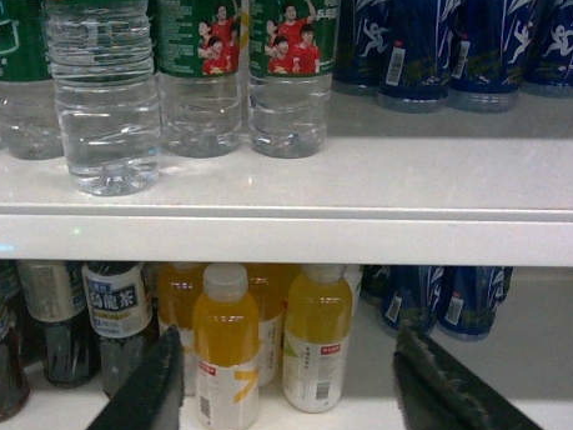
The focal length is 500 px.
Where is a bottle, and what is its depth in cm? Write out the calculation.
Position in the image: (318, 304)
Endpoints: (285, 334), (347, 341)
Size in pixels = sqrt((347 - 285)^2 + (341 - 334)^2) = 62 px
Real size: about 6.2 cm
Depth = focal length * real size / size in pixels = 500 * 6.2 / 62 = 50.0 cm
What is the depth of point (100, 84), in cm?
29.5
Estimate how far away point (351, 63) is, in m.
0.538
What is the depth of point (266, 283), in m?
0.503
